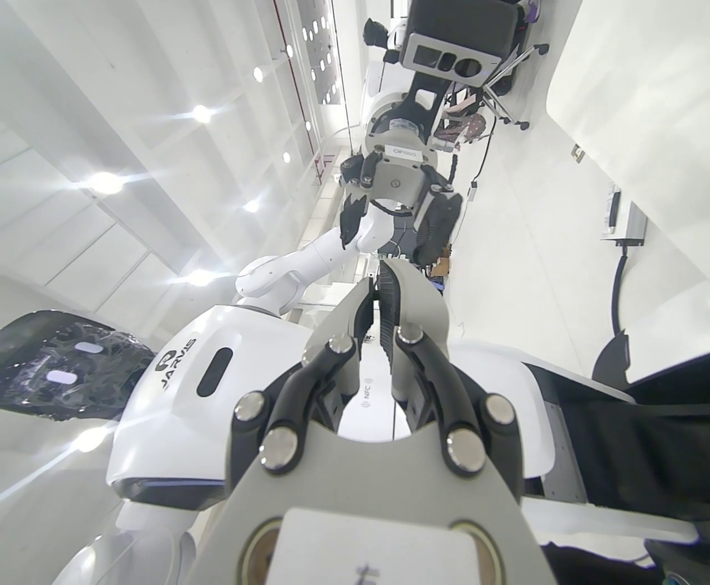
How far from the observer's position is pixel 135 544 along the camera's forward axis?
1.008 ft

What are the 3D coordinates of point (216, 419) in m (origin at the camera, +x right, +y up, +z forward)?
(-0.215, -0.196, 0.332)

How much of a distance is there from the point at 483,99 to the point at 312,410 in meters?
2.567

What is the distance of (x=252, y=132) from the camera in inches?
208.13

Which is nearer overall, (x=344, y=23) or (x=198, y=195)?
(x=198, y=195)

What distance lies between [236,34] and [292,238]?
4.177 m

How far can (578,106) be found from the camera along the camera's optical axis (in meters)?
0.381

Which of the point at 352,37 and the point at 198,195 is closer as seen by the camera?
the point at 198,195

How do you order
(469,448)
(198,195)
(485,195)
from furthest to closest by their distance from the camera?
(198,195)
(485,195)
(469,448)

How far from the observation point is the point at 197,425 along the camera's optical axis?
32.5cm

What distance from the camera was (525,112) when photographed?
1.991 m

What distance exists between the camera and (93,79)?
3.266 meters

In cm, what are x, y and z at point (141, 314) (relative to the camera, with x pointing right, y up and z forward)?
(-419.2, -72.7, 440.5)

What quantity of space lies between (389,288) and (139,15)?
6.047 meters

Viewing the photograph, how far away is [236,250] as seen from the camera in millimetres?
5336

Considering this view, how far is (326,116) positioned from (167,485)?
835.6cm

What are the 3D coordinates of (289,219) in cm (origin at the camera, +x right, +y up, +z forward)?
(-231.1, 145.5, 657.7)

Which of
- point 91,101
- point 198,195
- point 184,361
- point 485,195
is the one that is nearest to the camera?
point 184,361

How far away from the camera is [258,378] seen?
1.195ft

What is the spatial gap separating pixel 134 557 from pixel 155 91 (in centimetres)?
569.2

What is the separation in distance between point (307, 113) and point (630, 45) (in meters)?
7.821

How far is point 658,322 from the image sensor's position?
0.546 meters

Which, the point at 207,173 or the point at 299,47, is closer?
the point at 207,173
